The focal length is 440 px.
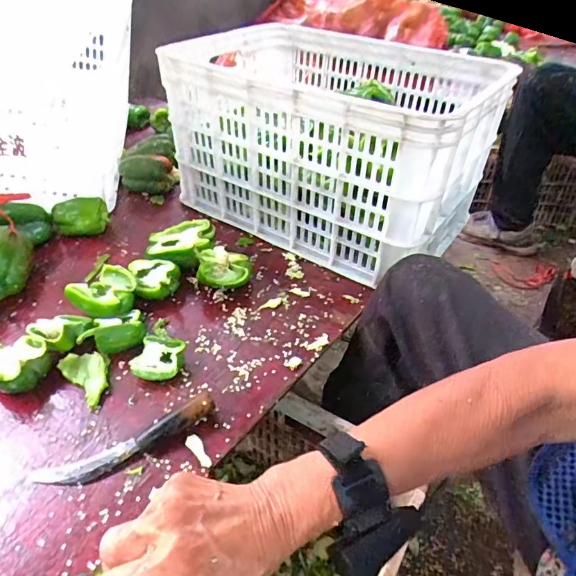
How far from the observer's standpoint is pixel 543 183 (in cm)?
138.7

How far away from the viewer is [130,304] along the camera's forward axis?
2.045 ft

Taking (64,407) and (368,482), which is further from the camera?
(64,407)

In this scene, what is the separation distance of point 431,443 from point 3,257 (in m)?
0.649

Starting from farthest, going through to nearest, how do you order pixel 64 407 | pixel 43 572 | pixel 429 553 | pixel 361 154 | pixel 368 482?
pixel 429 553 → pixel 361 154 → pixel 64 407 → pixel 43 572 → pixel 368 482

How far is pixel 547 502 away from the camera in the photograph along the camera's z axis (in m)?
0.390

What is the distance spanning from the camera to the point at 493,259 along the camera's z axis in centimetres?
137.7

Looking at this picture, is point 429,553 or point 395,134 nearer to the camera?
point 395,134

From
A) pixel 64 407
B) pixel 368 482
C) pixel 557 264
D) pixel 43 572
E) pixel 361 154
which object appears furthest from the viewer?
pixel 557 264

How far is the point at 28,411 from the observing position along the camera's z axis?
1.739 feet

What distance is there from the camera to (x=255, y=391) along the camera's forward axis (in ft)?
1.823

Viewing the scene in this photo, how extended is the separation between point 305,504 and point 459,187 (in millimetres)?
572

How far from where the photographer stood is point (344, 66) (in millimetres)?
982

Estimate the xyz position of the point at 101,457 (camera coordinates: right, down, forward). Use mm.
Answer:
(-205, 187, 482)

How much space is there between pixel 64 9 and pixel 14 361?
0.894 meters

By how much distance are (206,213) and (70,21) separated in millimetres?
607

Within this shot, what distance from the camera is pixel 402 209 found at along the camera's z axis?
0.622 m

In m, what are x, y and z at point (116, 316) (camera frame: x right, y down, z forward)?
(-0.239, 0.040, 0.612)

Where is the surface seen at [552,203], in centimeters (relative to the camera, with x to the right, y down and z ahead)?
(85.9, -27.4, 142.5)

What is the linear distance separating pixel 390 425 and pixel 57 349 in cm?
44.5

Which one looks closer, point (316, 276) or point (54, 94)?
point (316, 276)

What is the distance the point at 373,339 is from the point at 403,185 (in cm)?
21.7

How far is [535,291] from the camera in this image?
1.229m
